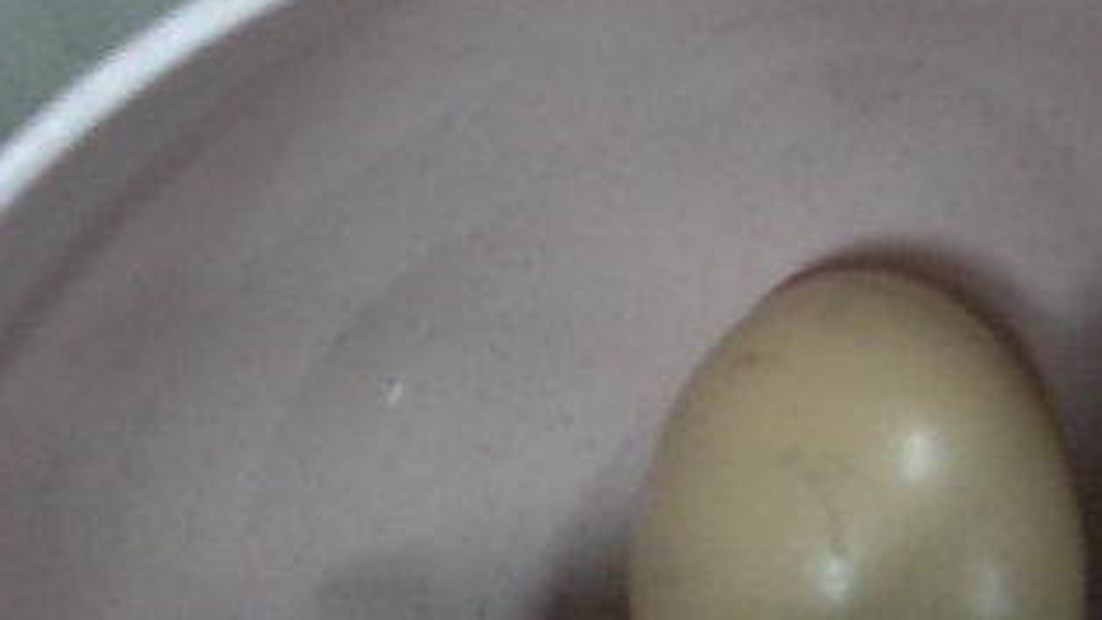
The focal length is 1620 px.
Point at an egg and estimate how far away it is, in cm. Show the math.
Pixel: (855, 579)
Endpoints: (631, 579), (1086, 579)
Apparent size = 1086 - 631 = 455 px
Real size ~ 4.1 cm
Depth = focal length * real size / apparent size = 1620 * 4.1 / 455 = 14.6 cm
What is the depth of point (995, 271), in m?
0.165
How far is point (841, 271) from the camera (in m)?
0.156
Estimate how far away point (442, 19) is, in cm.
12.6
